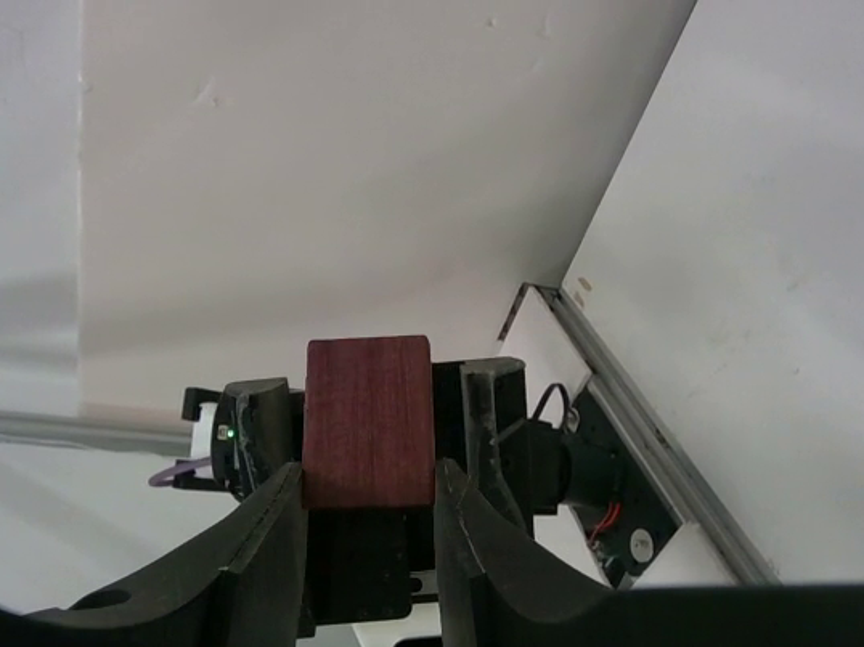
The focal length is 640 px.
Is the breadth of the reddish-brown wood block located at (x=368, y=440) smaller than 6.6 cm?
yes

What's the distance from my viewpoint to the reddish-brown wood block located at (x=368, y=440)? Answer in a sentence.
Measured from the camera, the reddish-brown wood block located at (x=368, y=440) is 14.3 cm away.

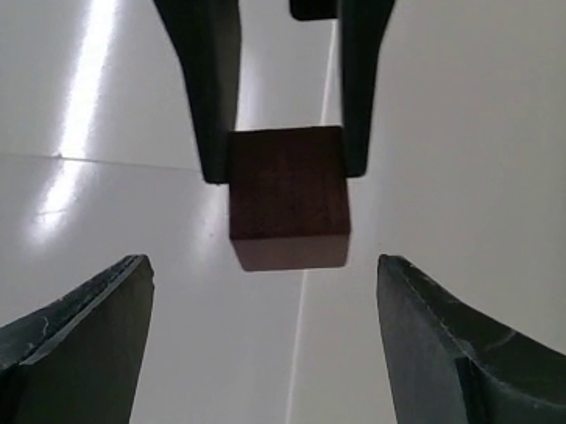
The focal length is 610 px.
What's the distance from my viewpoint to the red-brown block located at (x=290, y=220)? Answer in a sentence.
Measured from the camera, the red-brown block located at (x=290, y=220) is 14.9 cm away.

